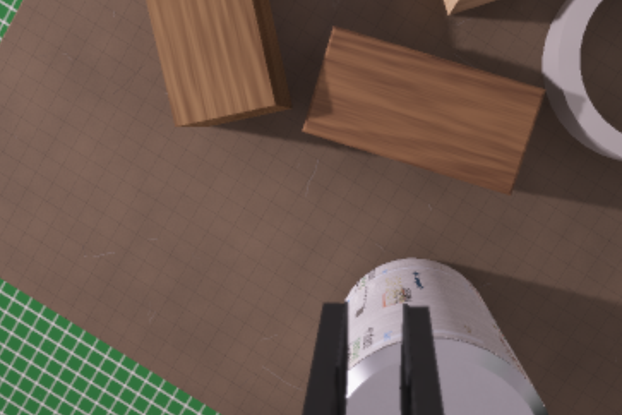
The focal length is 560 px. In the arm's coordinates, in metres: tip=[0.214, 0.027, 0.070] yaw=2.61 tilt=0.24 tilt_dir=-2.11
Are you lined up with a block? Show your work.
Block: at (424, 110)
Where the gripper would land: (377, 230)
Gap right in the picture: about 0.019 m
Gap up in the picture: about 0.059 m
Picture right, in the arm's axes = (cos(yaw), sin(yaw)) = (cos(2.61), sin(2.61)) = (-0.862, 0.507)
Picture up, in the arm's axes = (-sin(yaw), cos(yaw)) = (-0.507, -0.862)
Move = gap right * picture right + gap up * picture up = 0.019 * (-0.862, 0.507) + 0.059 * (-0.507, -0.862) = (-0.046, -0.041) m
Goal = tip + move = (0.214, 0.027) + (-0.046, -0.041) = (0.168, -0.014) m
Distance to move = sqrt((-0.046)^2 + (-0.041)^2) = 0.062 m
Lined up (within 0.02 m)? 0.062 >= 0.02, so no
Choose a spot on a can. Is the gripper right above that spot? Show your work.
Can: at (477, 414)
Where the gripper would land: (377, 230)
Gap right in the picture: about 0.031 m
Gap up in the picture: about -0.033 m
Picture right, in the arm's axes = (cos(yaw), sin(yaw)) = (cos(2.61), sin(2.61)) = (-0.862, 0.507)
Picture up, in the arm's axes = (-sin(yaw), cos(yaw)) = (-0.507, -0.862)
Move = gap right * picture right + gap up * picture up = 0.031 * (-0.862, 0.507) + (-0.033) * (-0.507, -0.862) = (-0.010, 0.044) m
Goal = tip + move = (0.214, 0.027) + (-0.010, 0.044) = (0.204, 0.071) m
Distance to move = sqrt((-0.010)^2 + 0.044^2) = 0.045 m
Lined up (within 0.02 m)? 0.045 >= 0.02, so no
